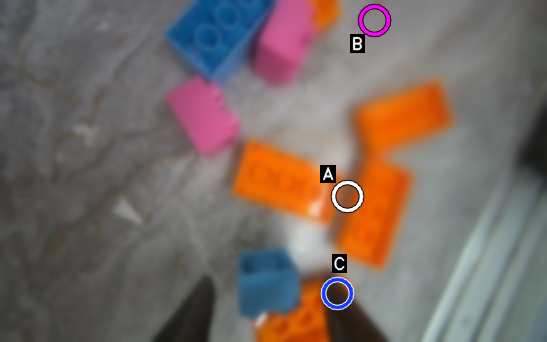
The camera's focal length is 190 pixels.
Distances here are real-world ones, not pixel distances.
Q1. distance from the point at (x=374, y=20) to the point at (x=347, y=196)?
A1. approx. 12.4 centimeters

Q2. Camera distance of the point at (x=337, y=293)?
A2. approx. 7.8 centimeters

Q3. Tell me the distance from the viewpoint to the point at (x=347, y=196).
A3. approx. 13.8 centimeters

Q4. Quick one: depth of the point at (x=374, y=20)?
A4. approx. 14.2 centimeters

